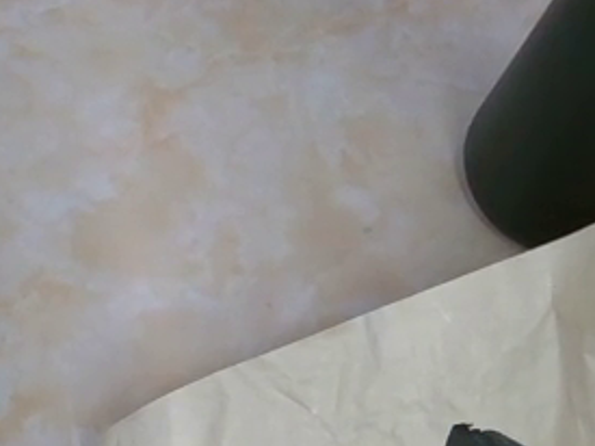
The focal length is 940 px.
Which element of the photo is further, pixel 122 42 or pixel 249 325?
pixel 122 42

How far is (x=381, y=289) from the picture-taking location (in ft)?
1.502

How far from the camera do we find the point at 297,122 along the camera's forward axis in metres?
0.494

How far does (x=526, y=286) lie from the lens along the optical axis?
40.3 cm

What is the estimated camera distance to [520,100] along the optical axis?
0.429 meters

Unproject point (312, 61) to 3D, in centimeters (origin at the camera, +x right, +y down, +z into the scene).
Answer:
(0.6, -8.4, 51.2)

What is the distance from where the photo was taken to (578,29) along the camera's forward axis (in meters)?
0.380

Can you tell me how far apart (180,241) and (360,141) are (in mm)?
108

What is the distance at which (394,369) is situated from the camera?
399 millimetres

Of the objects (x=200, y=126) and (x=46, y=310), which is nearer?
(x=46, y=310)

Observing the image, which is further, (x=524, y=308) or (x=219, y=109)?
(x=219, y=109)

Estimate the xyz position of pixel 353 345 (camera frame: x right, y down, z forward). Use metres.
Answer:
(0.023, 0.052, 0.399)

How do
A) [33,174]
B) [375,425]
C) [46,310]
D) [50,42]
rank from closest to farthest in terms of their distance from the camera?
1. [375,425]
2. [46,310]
3. [33,174]
4. [50,42]

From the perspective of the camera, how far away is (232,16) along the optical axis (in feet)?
1.703

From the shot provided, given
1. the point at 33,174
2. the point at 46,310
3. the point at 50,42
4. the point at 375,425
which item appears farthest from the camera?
the point at 50,42

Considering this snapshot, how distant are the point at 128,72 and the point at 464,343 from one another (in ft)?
0.736

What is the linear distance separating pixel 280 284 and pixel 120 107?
126 millimetres

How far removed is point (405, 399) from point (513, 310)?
5.8 cm

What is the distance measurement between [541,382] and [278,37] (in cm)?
22.9

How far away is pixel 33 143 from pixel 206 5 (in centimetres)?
12.5

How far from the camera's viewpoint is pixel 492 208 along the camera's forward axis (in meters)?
0.468

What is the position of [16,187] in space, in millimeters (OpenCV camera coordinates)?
(-140, -18, 455)

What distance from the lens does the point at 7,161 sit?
46.1 centimetres
